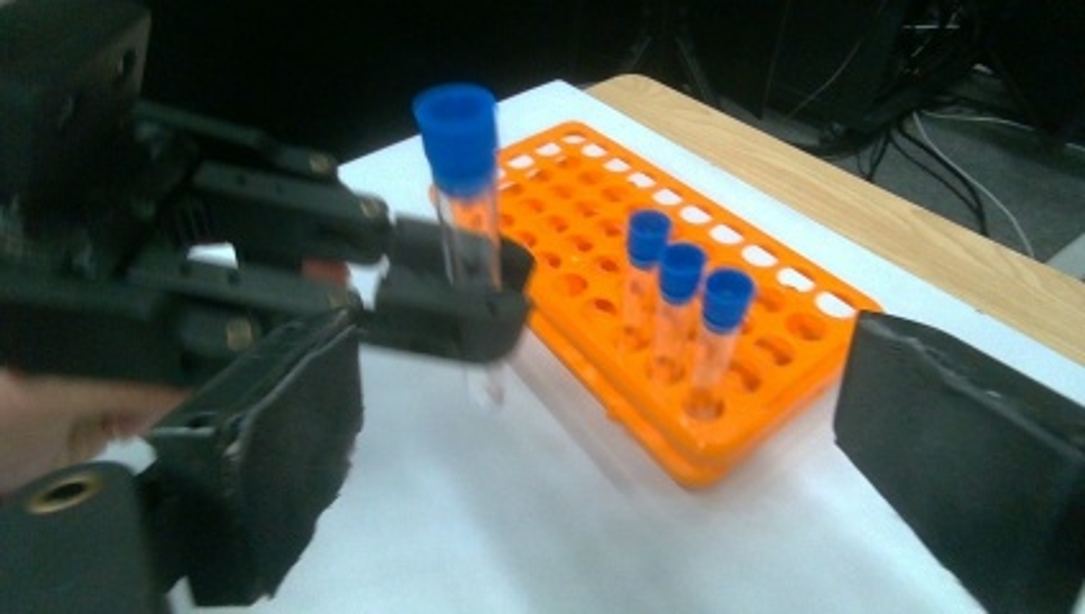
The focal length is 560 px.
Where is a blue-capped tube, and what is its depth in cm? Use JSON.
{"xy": [728, 285], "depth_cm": 18.2}
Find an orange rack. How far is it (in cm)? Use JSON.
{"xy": [577, 182], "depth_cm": 34.3}
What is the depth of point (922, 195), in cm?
138.5
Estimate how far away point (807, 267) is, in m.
0.278
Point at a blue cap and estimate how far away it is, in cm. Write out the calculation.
Position in the image: (456, 106)
Endpoints: (426, 148), (495, 128)
Span in pixels = √((495 - 426)² + (148 - 128)²) = 72 px
Actual span ≈ 1.4 cm
Depth = focal length × actual span / span in pixels = 560 × 1.4 / 72 = 10.9 cm
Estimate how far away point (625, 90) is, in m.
0.564
